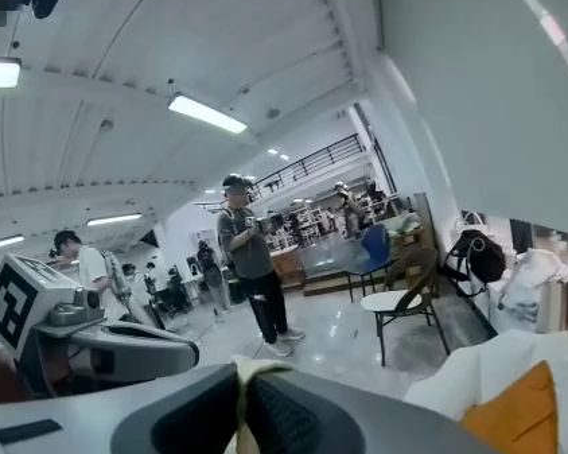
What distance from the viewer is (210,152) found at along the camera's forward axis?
361.7 cm

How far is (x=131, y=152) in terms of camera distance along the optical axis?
96.96 inches

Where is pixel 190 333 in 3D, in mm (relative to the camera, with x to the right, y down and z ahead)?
(-1525, 1740, 2823)

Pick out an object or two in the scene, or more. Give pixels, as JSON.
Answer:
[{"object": "fabric", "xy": [248, 451]}]

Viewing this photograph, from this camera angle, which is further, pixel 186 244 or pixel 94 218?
pixel 186 244

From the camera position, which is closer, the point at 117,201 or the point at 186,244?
the point at 117,201

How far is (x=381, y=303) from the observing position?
1297 millimetres

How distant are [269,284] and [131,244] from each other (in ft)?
15.32

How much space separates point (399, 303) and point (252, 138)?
3328 mm

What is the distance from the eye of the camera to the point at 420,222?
2096 mm

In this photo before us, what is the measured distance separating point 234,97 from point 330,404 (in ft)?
9.96

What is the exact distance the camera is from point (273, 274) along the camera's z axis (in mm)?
1884

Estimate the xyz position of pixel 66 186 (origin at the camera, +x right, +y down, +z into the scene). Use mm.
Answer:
(-3197, -803, 2082)

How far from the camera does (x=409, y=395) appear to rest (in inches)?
26.43

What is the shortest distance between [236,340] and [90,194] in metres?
3.23

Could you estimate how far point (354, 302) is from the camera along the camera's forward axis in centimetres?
237.0

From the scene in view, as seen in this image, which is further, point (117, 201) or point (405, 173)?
point (117, 201)

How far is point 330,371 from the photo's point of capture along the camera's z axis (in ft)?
4.28
